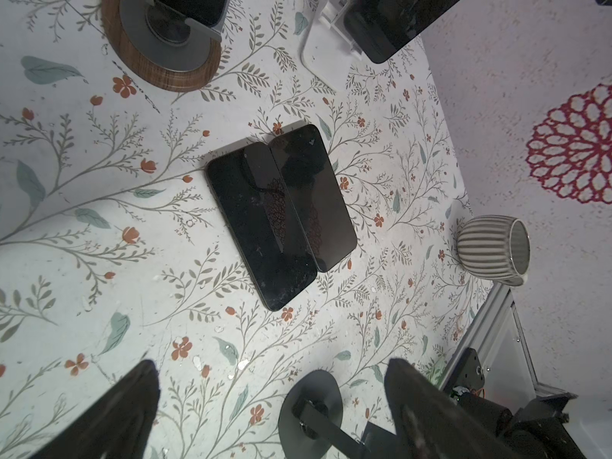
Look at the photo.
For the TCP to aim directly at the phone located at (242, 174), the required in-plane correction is 3 centimeters left and 2 centimeters up.
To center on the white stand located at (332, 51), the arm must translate right.
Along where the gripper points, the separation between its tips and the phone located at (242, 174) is 17 centimeters.
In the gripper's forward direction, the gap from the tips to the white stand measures 31 centimeters.
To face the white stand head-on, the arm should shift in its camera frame up.
